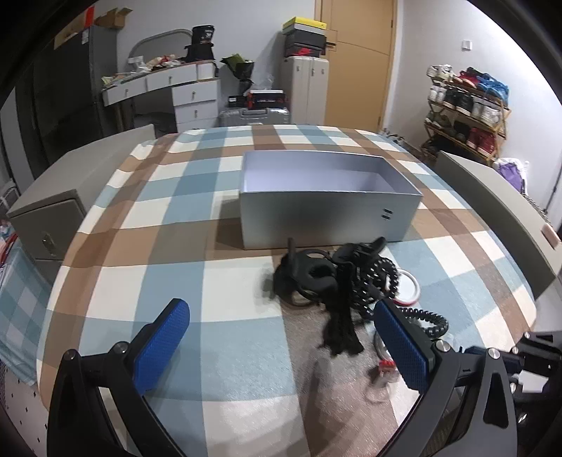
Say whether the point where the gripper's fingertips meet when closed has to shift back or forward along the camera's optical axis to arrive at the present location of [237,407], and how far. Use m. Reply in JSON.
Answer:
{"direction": "back", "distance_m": 0.023}

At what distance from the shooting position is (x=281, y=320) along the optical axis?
15.9 centimetres

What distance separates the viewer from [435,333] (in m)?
0.117

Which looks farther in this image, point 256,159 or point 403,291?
point 256,159

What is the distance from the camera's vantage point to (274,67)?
153.0cm

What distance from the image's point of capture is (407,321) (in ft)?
0.265

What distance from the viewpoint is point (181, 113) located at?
130.4 centimetres

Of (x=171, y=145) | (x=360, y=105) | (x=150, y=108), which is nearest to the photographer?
(x=171, y=145)

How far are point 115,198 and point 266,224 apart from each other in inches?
11.07

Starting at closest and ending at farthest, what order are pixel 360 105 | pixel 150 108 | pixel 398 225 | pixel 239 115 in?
1. pixel 398 225
2. pixel 239 115
3. pixel 150 108
4. pixel 360 105

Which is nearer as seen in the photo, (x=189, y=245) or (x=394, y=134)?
(x=189, y=245)

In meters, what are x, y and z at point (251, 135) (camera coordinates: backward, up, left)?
(-0.479, 0.253, 0.073)

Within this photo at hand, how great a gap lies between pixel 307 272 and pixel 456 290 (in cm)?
17.9

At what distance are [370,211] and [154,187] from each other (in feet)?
1.020

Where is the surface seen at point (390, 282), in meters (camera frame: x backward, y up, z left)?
(-0.162, -0.035, -0.091)

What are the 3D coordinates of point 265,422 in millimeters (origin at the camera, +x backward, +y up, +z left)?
(-102, -116, 11)

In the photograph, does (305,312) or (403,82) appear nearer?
(305,312)

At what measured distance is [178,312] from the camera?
94 millimetres

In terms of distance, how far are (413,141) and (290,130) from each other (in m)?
1.917

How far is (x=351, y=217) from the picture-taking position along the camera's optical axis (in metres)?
0.194

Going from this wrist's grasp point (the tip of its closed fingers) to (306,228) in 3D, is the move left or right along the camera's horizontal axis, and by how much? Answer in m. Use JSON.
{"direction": "right", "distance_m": 0.023}

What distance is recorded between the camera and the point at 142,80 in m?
1.003

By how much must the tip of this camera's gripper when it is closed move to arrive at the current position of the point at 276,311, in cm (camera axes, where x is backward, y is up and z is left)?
(-3.4, -2.2, 0.3)

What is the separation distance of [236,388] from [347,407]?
77 mm

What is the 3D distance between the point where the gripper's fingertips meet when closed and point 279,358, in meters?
0.049

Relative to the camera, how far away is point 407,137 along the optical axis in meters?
1.807

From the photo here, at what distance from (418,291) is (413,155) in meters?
1.943
